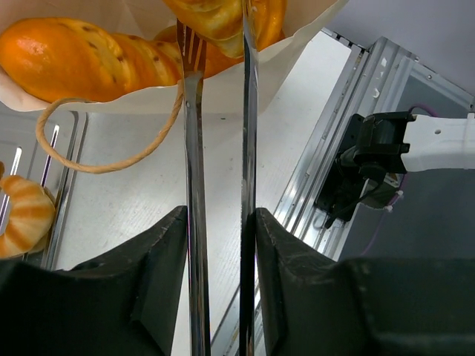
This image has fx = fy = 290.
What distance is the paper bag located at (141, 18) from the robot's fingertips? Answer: ~42.9 cm
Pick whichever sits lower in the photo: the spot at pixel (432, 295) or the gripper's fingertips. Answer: the spot at pixel (432, 295)
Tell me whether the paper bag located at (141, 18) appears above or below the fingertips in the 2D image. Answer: above
